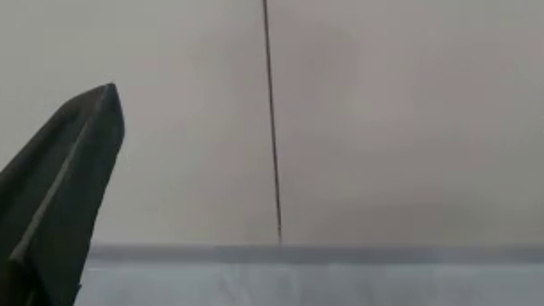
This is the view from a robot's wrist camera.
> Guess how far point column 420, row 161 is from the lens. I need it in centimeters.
About 63.8 centimeters.
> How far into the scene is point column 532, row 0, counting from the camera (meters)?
0.492 meters, roughly.
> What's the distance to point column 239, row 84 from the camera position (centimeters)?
Maybe 57.6 centimeters.
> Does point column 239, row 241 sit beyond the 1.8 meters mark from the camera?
No.
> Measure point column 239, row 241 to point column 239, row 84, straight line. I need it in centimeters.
About 25.5 centimeters, straight-line.
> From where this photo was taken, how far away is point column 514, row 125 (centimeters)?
59.5 centimeters, roughly.
